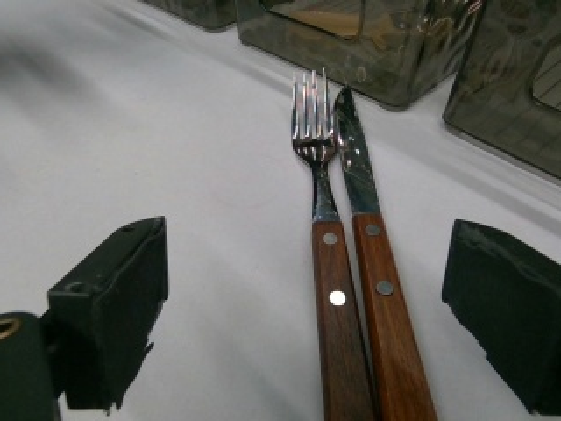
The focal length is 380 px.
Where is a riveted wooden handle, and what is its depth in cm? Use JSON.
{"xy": [346, 378], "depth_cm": 11.7}
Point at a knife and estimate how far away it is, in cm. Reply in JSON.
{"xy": [404, 395], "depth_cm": 11.2}
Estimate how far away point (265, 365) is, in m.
0.129
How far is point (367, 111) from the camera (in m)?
0.225
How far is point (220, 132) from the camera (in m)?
0.220
